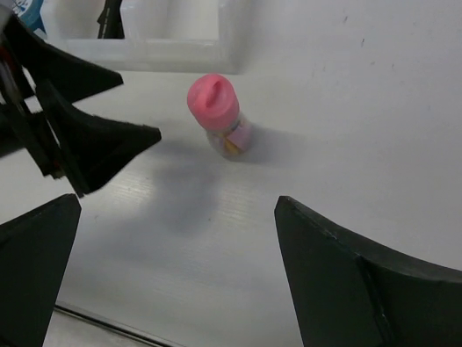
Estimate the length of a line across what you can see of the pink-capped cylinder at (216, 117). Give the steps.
Physical span ≈ 3.6 cm
Edges: (201, 125), (239, 106)
Span in pixels = √((239 − 201)² + (125 − 106)²) = 42 px
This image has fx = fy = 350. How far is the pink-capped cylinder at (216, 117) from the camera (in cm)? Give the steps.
Distance = focal length × physical span ÷ span in pixels = 350 × 3.6 ÷ 42 = 30.0 cm
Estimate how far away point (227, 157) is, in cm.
40.1
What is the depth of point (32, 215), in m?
0.115
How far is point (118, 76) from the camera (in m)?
0.341
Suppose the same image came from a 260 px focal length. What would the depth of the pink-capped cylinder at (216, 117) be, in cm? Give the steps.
Distance = focal length × physical span ÷ span in pixels = 260 × 3.6 ÷ 42 = 22.3 cm
